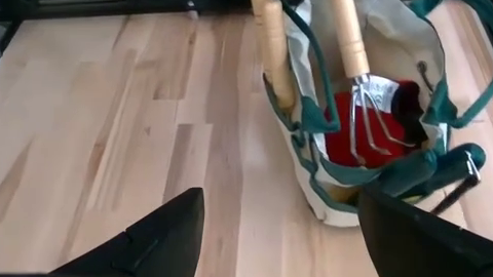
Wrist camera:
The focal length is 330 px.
I can touch the bag at column 401, row 38 with my fingertips by moving 11.8 centimetres to the right, 3.9 centimetres up and 21.3 centimetres forward.
